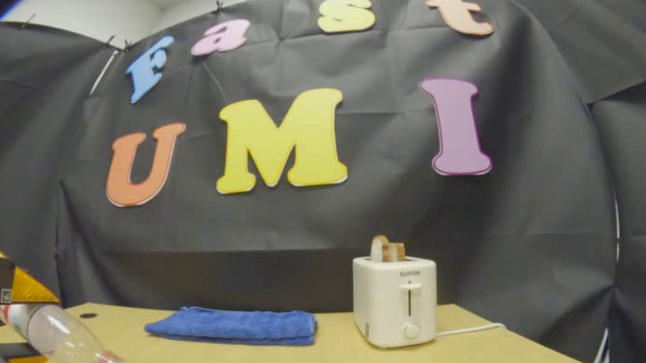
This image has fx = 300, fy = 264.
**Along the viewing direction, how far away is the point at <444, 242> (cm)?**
67.3 cm

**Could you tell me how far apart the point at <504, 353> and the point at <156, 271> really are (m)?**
0.891 m

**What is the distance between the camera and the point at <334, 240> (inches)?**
27.8 in

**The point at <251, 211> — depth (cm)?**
76.2 cm

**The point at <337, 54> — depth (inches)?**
34.9 in

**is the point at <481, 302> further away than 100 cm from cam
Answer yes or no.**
no

